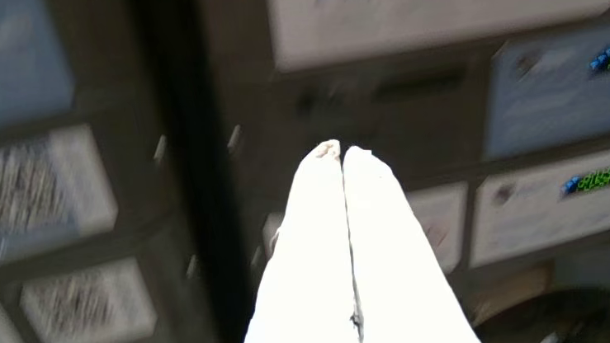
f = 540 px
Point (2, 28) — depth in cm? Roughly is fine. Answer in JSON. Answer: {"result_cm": 35}
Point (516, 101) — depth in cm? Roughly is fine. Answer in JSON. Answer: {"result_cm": 48}
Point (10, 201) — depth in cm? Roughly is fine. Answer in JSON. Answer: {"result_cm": 41}
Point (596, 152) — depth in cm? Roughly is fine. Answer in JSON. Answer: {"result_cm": 54}
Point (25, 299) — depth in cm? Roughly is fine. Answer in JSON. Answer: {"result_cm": 46}
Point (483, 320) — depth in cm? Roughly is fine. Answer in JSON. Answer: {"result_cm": 66}
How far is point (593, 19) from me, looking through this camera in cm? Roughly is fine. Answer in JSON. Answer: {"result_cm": 45}
